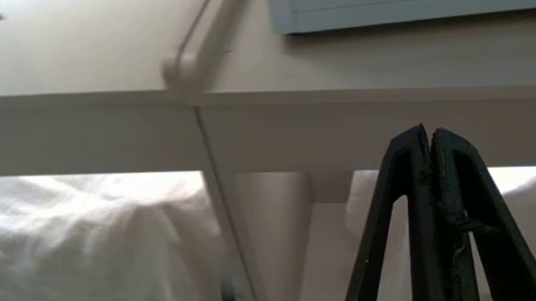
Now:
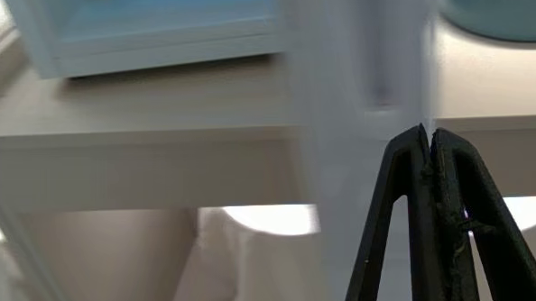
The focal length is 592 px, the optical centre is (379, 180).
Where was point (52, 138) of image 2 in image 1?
[306, 94]
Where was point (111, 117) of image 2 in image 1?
[361, 74]
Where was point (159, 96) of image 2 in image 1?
[401, 54]
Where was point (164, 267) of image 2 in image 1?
[301, 232]
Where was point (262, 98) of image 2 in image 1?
[511, 57]
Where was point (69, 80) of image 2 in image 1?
[295, 36]
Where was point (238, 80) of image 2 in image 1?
[478, 38]
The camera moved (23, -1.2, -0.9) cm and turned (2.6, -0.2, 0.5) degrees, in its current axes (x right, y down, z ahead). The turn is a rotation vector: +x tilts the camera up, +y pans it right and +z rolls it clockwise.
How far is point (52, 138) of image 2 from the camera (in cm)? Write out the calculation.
Same point in image 1: (306, 94)
Lens distortion: small
Corrected for the turn = (306, 94) rotated by (-2.6, 0.2, -0.5) degrees = (308, 122)
Shift in x = 308 − 52 = 256 px
Pixels from centre = 308 − 379 = -71 px
Depth = (focal length × move right − pixels from centre × move ahead) ÷ shift = (592 × 23 − (-71) × (-0.9)) ÷ 256 = (13616 − 63.9) ÷ 256 = 13552.1 ÷ 256 = 52.9 cm
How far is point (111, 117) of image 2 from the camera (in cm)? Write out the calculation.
Same point in image 1: (361, 74)
Lens distortion: small
Corrected for the turn = (361, 74) rotated by (-2.6, 0.2, -0.5) degrees = (362, 102)
Shift in x = 362 − 111 = 251 px
Pixels from centre = 362 − 379 = -17 px
Depth = (focal length × move right − pixels from centre × move ahead) ÷ shift = (592 × 23 − (-17) × (-0.9)) ÷ 251 = (13616 − 15.3) ÷ 251 = 13600.7 ÷ 251 = 54.2 cm
